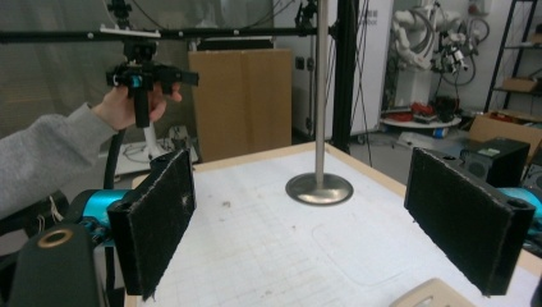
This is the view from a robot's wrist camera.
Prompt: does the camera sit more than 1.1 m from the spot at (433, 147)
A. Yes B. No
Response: A. Yes

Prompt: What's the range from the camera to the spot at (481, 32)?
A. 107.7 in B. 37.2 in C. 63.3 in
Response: A. 107.7 in

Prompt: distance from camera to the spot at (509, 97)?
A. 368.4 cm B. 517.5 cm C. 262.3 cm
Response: C. 262.3 cm

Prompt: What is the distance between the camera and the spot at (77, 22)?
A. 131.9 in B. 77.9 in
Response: B. 77.9 in

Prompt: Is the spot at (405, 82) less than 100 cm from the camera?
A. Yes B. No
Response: B. No

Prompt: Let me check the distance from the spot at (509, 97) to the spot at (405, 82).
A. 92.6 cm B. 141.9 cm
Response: A. 92.6 cm

